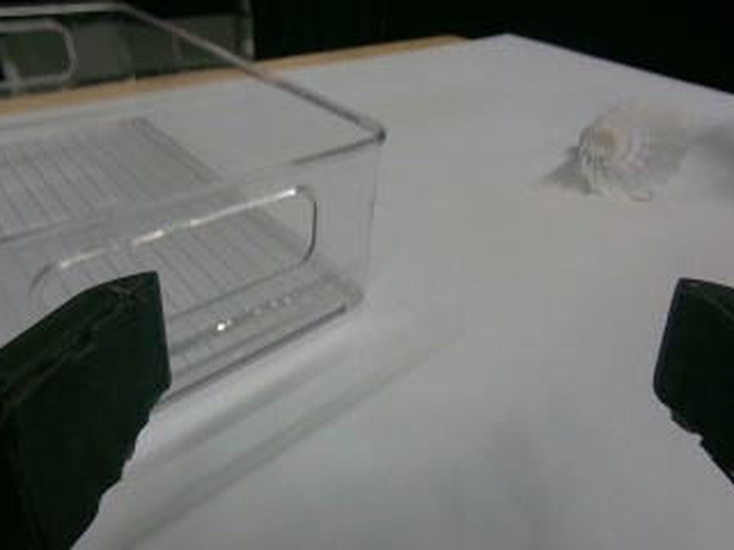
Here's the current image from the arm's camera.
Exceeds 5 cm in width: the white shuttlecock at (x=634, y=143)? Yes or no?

Yes.

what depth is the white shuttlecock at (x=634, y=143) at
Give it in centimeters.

Approximately 32.2 cm.

